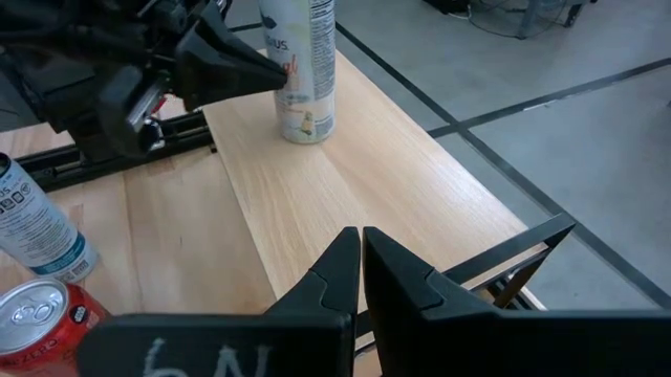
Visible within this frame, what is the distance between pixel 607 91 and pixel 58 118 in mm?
2858

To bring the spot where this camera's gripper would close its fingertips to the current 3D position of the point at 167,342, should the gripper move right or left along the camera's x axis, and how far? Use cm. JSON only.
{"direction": "left", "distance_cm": 2.8}

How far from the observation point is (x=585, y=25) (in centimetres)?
292.7

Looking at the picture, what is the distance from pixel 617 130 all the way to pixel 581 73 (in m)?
0.65

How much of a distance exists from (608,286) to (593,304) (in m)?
0.12

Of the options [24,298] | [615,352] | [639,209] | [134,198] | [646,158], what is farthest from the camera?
[646,158]

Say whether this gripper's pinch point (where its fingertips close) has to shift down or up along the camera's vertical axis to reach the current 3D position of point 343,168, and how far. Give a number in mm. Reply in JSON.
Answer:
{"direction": "up", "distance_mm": 35}

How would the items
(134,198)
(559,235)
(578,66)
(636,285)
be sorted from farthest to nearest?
1. (578,66)
2. (636,285)
3. (134,198)
4. (559,235)

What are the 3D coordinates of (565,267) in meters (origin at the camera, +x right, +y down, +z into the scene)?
(0.934, 0.328, 1.360)

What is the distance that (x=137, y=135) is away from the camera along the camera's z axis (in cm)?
21.6

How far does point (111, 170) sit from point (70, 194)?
60mm

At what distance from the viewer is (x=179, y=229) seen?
1.431 ft

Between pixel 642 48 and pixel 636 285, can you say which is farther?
pixel 642 48

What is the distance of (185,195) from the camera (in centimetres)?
47.7

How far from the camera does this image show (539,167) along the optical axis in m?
1.75

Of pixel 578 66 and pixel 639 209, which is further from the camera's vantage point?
pixel 578 66

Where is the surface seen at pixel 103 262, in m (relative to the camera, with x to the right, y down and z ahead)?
(-0.275, 0.091, 0.403)

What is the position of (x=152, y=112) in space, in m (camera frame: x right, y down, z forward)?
(-0.125, -0.051, 0.234)

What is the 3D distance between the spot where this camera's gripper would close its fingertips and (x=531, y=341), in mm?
74

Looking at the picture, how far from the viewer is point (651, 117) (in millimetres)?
2024

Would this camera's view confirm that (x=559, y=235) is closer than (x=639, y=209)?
Yes

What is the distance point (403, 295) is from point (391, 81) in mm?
2392

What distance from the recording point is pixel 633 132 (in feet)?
6.34

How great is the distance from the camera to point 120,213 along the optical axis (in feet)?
1.49

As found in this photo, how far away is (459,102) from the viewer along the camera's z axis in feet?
7.03

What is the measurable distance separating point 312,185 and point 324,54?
0.11 metres

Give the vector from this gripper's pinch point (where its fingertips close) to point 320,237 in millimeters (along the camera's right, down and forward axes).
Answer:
(-21, 19, 146)
